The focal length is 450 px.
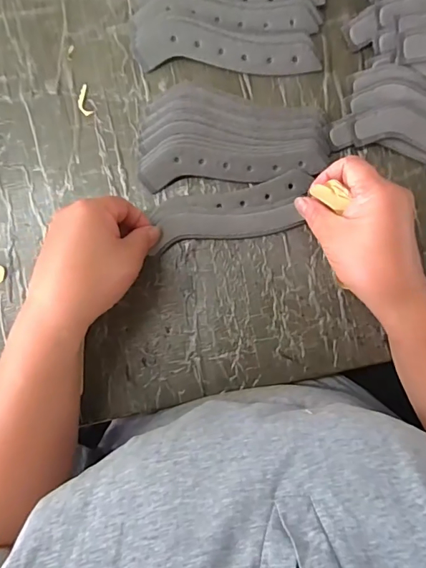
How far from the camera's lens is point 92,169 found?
405 mm

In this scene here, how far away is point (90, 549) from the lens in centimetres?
24.1

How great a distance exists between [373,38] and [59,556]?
44.5cm

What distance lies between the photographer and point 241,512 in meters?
0.24

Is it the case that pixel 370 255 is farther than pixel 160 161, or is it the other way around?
pixel 160 161

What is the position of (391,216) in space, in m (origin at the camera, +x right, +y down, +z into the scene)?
(0.130, -0.049, 0.325)

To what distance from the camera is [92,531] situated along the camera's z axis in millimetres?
250

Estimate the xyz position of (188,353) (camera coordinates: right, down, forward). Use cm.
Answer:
(-2.2, 6.2, 40.1)

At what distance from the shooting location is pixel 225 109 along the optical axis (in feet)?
1.28

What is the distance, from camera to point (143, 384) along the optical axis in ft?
1.32

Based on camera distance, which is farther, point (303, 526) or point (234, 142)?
point (234, 142)

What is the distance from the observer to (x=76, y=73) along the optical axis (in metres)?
0.41

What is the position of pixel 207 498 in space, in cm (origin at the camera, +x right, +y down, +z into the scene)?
(-0.3, 12.1, 25.2)

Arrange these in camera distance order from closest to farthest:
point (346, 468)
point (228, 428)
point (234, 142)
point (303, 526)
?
point (303, 526) < point (346, 468) < point (228, 428) < point (234, 142)

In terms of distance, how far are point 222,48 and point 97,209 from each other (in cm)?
19.1

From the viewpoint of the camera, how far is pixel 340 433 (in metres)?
0.28

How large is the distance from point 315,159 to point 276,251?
86 millimetres

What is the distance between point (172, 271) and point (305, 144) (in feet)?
0.52

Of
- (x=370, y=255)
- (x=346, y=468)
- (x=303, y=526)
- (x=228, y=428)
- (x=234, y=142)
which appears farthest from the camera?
(x=234, y=142)

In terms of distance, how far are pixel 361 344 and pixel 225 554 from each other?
224 mm

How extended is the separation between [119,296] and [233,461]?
145 mm

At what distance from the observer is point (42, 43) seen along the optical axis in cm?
40.4

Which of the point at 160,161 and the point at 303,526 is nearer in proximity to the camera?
the point at 303,526
